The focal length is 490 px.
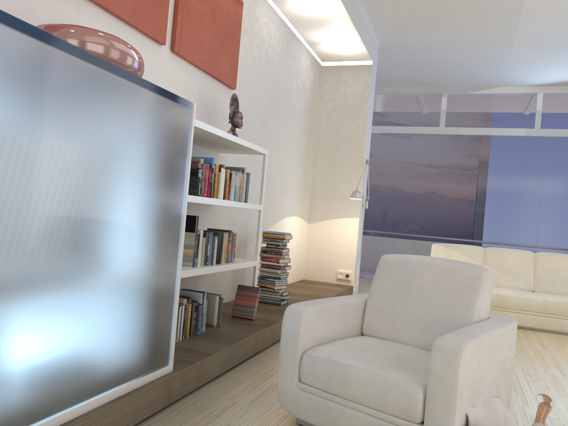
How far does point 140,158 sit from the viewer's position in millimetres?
2163

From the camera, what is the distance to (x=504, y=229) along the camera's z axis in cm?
844

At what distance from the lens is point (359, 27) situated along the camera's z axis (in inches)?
229

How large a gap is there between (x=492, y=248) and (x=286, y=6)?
3844 millimetres

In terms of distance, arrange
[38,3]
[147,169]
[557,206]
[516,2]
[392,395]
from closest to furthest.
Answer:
[392,395], [147,169], [38,3], [516,2], [557,206]

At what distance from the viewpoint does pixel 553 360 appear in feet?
13.6

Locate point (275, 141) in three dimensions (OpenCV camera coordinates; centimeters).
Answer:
(-9, -80, 551)

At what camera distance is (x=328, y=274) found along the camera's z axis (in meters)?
6.79

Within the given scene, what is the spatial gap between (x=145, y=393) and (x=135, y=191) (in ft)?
3.10

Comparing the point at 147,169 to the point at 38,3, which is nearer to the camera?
the point at 147,169

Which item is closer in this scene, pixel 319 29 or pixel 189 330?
pixel 189 330

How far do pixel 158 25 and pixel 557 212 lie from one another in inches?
291

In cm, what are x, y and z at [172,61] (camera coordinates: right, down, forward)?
(-79, -108, 351)

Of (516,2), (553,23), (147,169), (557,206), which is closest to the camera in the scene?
(147,169)

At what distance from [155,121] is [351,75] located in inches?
197

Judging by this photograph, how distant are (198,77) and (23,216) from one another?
250cm

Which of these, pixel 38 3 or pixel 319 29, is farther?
pixel 319 29

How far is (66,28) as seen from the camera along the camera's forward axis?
2.01 metres

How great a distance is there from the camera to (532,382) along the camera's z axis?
3464 millimetres

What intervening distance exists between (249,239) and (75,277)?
3.22 meters

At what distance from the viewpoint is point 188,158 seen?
2.54 metres

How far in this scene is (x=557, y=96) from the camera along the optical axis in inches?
335

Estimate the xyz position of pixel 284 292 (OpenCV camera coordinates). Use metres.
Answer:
(0.01, 0.77, 4.79)
